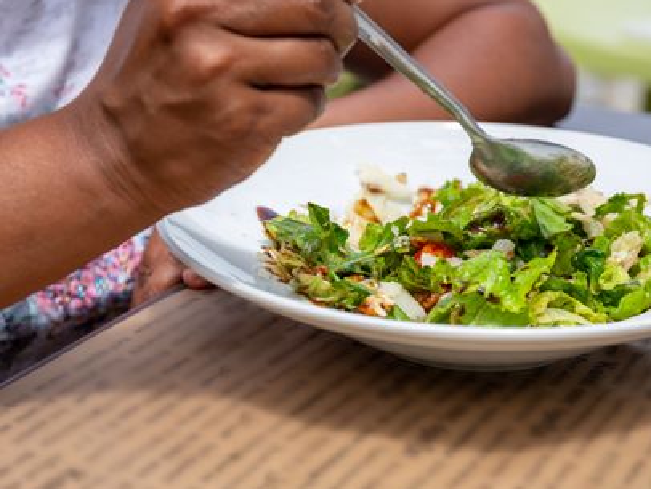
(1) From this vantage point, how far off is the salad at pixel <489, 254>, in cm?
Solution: About 72.2 centimetres.
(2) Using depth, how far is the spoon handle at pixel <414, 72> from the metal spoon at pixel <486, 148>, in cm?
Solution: About 8.0 centimetres, straight-line.
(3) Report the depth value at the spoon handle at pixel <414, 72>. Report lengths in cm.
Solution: Around 71.3 centimetres.
